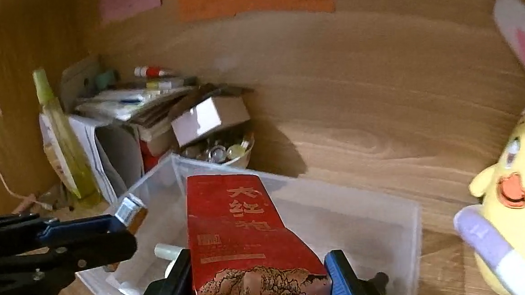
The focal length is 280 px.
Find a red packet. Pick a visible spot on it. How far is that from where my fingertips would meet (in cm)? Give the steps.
Where the fingertips would meet: at (262, 264), depth ≈ 12.9 cm
Red packet: at (255, 276), depth ≈ 10.0 cm
Forward = object depth - fingertip depth = 10.0 - 12.9 = -2.9 cm
Right of the fingertips ≈ -0.3 cm
Down from the fingertips ≈ -0.4 cm
Distance = sqrt(forward^2 + right^2 + down^2) = sqrt((-2.9)^2 + (-0.3)^2 + (-0.4)^2) = 2.9 cm
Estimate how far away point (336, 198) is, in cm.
23.3
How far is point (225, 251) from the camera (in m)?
0.116
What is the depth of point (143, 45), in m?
0.377
